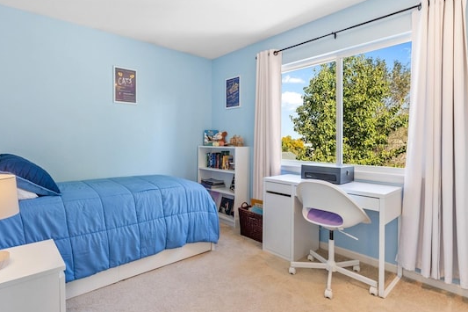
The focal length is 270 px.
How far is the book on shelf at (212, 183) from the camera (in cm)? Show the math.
Endpoints: (201, 184), (223, 181)
Real size: about 33.8 cm
Apparent size = sqrt((223 - 201)^2 + (184 - 181)^2) = 22 px
Depth = focal length * real size / apparent size = 270 * 33.8 / 22 = 414.8 cm
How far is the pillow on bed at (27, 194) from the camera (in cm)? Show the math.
Endpoints: (18, 198), (38, 196)
Real size: about 15.2 cm
Apparent size = sqrt((38 - 18)^2 + (198 - 196)^2) = 20 px
Depth = focal length * real size / apparent size = 270 * 15.2 / 20 = 205.2 cm
